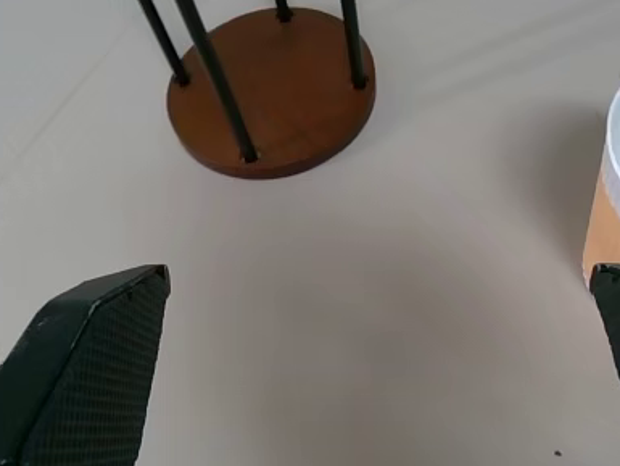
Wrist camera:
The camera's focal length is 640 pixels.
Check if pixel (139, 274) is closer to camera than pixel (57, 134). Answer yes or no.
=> Yes.
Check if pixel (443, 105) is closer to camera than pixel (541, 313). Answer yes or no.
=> No.
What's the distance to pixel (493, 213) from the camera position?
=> Around 26.6 cm.
